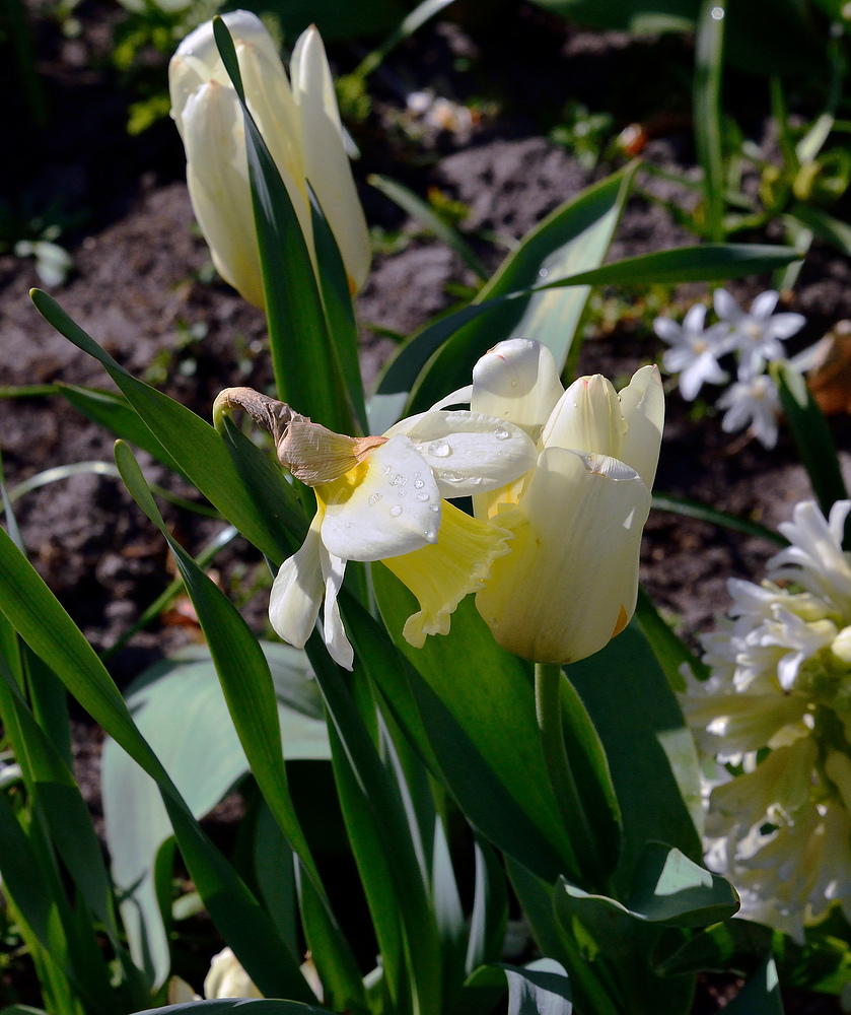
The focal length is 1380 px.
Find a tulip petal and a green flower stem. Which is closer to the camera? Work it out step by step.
Tulip petal: pixel (329, 155), depth ≈ 31.4 cm
Green flower stem: pixel (563, 770), depth ≈ 27.5 cm
Depths: 27.5 < 31.4
Closer: green flower stem
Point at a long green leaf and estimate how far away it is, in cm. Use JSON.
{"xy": [286, 280], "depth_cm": 30.7}
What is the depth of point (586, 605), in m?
0.244
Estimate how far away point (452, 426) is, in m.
0.236
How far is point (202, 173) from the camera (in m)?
0.312
